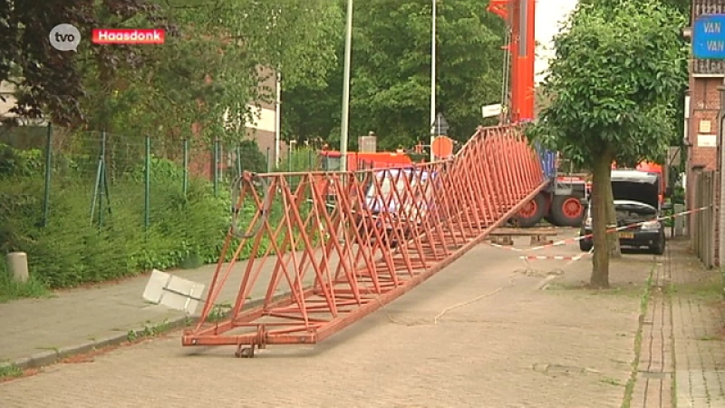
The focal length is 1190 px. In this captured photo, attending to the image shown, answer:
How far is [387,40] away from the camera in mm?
62469

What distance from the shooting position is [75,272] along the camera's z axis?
1794cm

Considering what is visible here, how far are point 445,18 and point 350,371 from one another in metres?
50.5

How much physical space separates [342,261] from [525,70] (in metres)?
16.4

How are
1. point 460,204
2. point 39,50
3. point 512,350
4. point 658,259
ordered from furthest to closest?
point 658,259 → point 460,204 → point 39,50 → point 512,350

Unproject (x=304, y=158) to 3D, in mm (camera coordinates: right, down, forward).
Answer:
(-1618, -1260, 33344)

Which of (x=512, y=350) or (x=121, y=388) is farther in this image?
(x=512, y=350)

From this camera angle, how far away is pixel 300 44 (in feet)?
93.9

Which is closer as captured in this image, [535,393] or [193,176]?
[535,393]

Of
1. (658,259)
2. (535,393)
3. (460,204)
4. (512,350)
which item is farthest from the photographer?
(658,259)

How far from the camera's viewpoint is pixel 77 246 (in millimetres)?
18109

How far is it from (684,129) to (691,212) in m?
15.6

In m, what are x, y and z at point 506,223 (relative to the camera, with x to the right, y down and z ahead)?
(4.13, 0.57, 34.12)

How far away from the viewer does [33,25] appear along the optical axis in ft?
55.2

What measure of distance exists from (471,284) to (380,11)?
42.9 meters

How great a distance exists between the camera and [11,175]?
60.6 feet

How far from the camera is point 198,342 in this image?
12820mm

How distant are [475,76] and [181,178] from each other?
1576 inches

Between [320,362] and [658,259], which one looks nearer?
[320,362]

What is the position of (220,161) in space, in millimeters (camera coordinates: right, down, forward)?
(-3088, -914, 25938)

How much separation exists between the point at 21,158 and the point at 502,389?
10549 millimetres

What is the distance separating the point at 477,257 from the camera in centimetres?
2788

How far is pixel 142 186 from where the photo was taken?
2162 centimetres
